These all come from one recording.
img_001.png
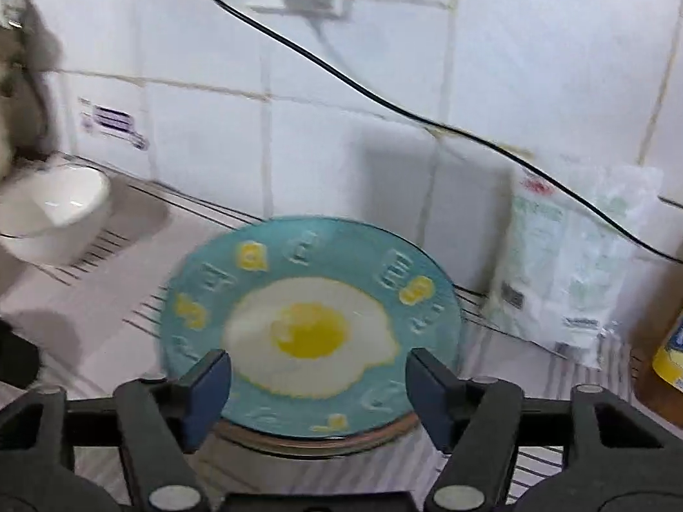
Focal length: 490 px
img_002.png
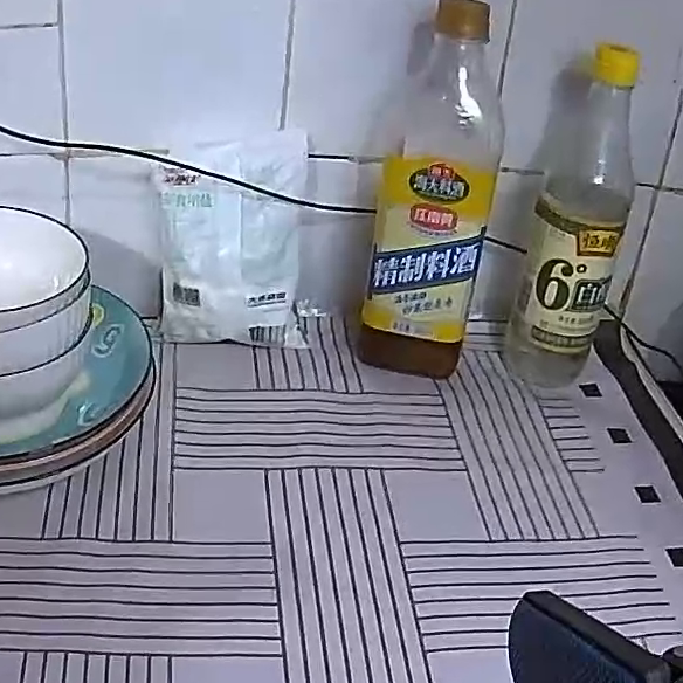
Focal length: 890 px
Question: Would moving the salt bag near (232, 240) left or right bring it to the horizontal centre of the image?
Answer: right

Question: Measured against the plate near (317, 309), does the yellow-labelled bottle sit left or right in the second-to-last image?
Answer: right

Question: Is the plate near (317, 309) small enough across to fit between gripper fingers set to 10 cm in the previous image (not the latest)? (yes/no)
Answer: no

